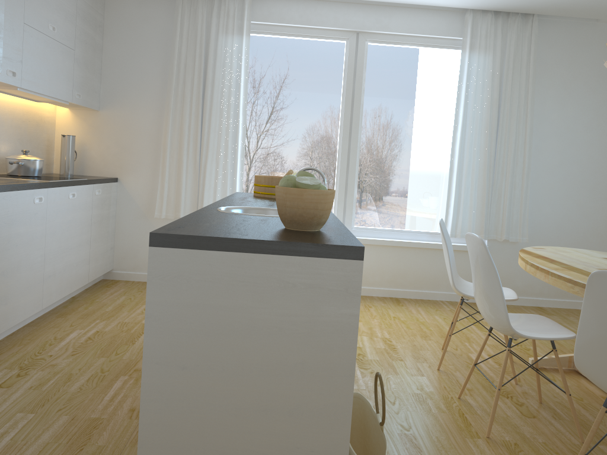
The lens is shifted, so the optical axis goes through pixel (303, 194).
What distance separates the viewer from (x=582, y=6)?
447 cm

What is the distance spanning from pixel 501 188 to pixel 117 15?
3857mm

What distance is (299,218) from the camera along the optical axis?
5.60 feet

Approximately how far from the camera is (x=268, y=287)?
1472mm

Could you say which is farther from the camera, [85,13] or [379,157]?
[379,157]

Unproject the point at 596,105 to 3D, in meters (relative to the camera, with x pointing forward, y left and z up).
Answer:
(4.92, -2.75, 0.84)

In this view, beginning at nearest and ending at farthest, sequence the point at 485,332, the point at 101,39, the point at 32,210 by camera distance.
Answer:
1. the point at 32,210
2. the point at 485,332
3. the point at 101,39

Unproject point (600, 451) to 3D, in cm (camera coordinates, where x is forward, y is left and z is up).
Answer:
(232, -131, -114)

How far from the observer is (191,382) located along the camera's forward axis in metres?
1.48

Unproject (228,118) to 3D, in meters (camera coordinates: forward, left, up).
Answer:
(4.74, 0.68, 0.68)

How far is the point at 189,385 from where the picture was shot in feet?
4.85

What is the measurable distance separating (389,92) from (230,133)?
1.54 metres

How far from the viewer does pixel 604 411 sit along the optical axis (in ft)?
6.06

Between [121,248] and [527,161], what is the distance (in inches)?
152

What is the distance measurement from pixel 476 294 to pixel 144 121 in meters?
3.41

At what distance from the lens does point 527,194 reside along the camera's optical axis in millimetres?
4880

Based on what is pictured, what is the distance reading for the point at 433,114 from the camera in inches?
196

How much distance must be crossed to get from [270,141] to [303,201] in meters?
3.32

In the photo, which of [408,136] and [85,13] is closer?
[85,13]

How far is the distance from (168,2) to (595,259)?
4.02m

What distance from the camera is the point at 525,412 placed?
266 centimetres

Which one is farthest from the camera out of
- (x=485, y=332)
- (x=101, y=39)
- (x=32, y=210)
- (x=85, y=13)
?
(x=101, y=39)

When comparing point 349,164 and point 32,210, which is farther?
point 349,164
